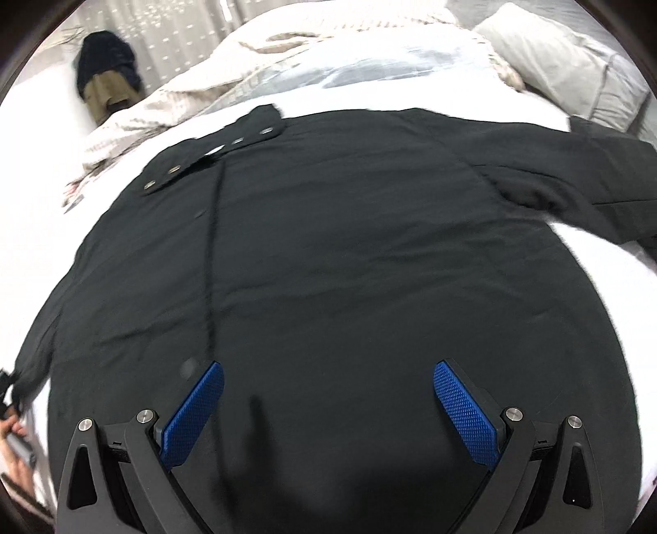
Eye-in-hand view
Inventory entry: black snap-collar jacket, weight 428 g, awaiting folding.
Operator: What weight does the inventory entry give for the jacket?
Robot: The entry gives the jacket's weight as 428 g.
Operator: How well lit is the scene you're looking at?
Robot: The scene is brightly lit, with the white bedding at the left looking washed out.
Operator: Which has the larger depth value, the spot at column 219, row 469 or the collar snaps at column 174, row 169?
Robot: The collar snaps at column 174, row 169
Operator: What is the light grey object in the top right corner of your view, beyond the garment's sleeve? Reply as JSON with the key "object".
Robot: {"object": "pillow"}
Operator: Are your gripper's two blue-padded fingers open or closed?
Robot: They are open, with a wide gap between them.
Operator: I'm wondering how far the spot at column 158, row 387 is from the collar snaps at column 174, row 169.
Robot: 26.9 cm
